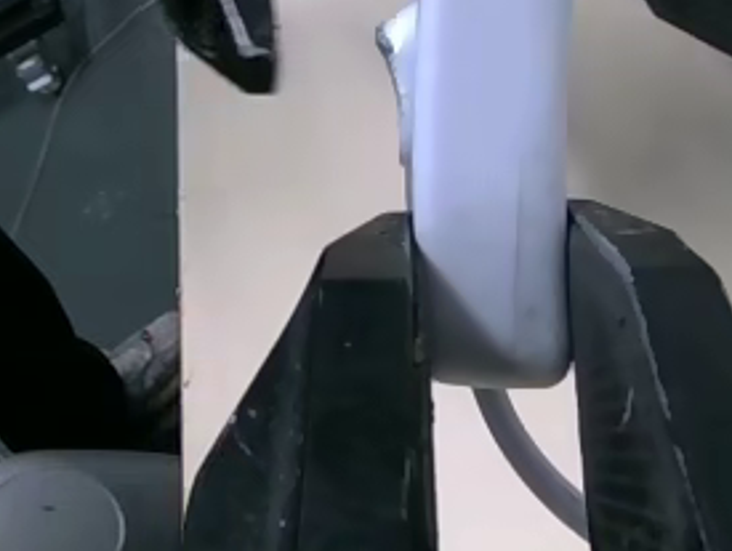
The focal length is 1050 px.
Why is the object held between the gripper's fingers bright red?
It isn't red; the object between the fingers is white.

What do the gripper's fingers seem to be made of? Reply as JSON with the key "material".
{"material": "plastic"}

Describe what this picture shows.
Dark gripper fingers hold a long, pale, rounded object with a grey cable beneath it, over a light tabletop with a dark floor to the left.

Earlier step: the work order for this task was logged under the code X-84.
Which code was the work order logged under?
X-84

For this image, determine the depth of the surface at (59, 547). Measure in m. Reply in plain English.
It's about 0.419 metres away.

